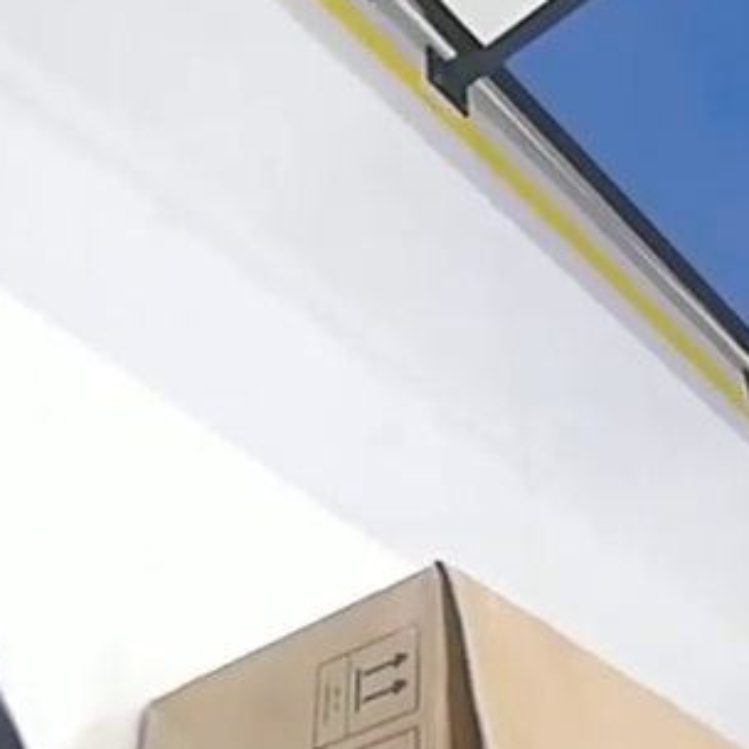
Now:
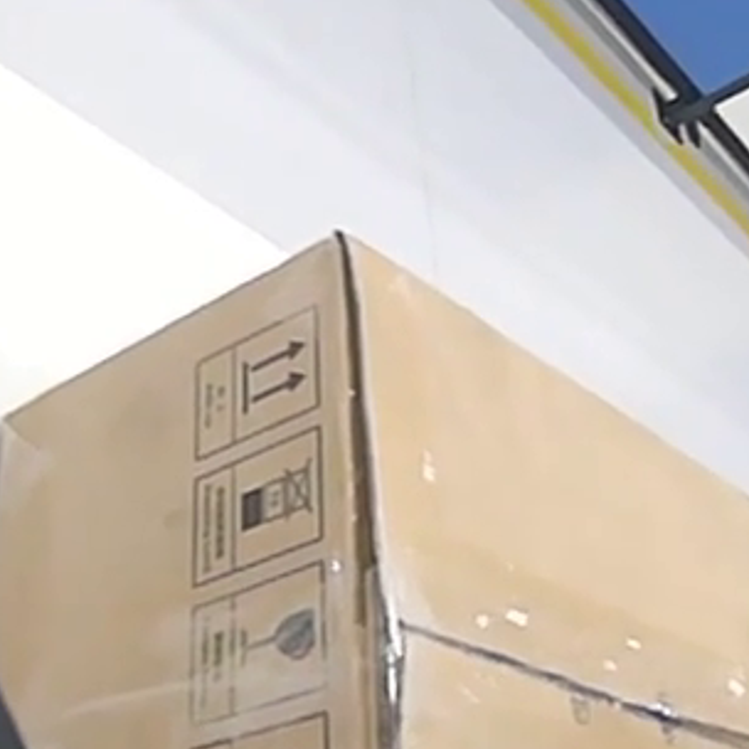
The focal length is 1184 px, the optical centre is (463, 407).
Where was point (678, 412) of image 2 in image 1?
out of view
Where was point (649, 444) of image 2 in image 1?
[712, 742]
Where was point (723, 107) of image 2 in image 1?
out of view
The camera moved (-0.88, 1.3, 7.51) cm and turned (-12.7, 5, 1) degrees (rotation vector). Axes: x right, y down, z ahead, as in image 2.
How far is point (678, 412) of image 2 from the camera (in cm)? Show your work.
Same point in image 1: out of view, so can't triangulate
Depth by eye ~ 271.9 cm
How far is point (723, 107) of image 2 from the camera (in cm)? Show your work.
Same point in image 1: out of view, so can't triangulate
Depth by eye ~ 343.9 cm
